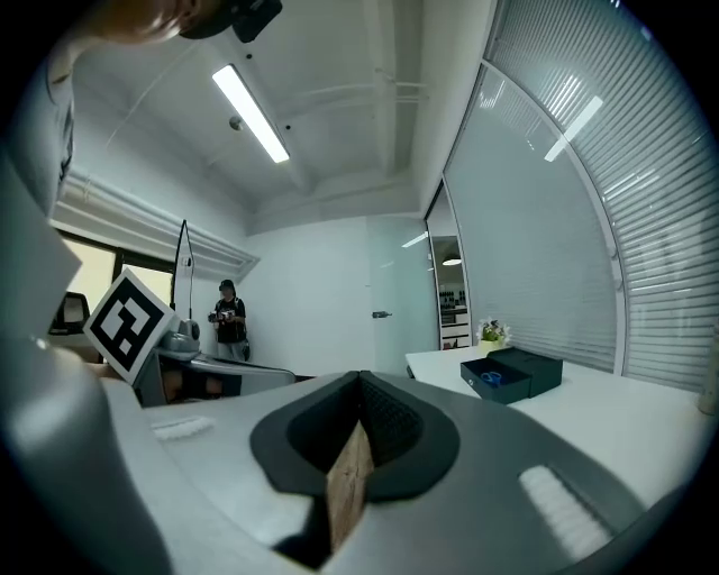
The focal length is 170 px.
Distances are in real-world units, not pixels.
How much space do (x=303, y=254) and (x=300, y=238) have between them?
30.3 centimetres

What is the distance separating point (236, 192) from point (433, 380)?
408.7cm

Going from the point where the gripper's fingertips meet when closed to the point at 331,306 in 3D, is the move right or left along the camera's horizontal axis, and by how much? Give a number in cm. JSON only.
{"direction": "left", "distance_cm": 41.3}

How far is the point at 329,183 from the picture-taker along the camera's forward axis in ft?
9.643

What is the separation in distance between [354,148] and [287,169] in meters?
1.154

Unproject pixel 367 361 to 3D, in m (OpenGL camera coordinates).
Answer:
(0.105, -1.023, -2.296)

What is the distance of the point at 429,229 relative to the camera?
2518 millimetres

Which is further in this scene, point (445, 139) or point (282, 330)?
point (282, 330)

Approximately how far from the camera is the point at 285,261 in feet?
8.943

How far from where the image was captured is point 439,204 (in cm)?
207.0

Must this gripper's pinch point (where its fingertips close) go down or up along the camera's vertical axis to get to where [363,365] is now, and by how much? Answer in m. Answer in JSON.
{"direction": "down", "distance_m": 1.042}

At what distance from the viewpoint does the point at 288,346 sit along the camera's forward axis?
2.554 m

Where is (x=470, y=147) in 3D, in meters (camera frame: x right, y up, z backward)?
(0.837, 1.078, -0.942)

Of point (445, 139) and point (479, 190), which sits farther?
point (445, 139)

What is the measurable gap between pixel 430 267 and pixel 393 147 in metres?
1.955

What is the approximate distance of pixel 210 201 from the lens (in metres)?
2.124

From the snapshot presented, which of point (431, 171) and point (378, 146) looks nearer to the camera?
point (431, 171)

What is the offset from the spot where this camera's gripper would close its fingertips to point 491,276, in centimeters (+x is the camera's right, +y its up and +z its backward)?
(91.2, 13.5, -90.1)

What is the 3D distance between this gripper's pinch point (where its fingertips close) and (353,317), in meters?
2.322

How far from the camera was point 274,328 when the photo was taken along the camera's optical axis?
2.628 metres

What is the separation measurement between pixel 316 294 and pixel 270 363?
4.820ft

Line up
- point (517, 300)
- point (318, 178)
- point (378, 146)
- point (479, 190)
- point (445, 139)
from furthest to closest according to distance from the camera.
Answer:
point (318, 178)
point (378, 146)
point (445, 139)
point (479, 190)
point (517, 300)

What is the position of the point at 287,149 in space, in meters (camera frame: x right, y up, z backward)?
(-0.880, 1.667, -1.615)

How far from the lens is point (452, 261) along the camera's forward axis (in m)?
2.731

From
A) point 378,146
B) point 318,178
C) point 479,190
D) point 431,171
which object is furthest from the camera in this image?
point 318,178

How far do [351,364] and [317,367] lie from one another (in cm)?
54.6

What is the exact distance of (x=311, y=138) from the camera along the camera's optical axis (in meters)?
2.063
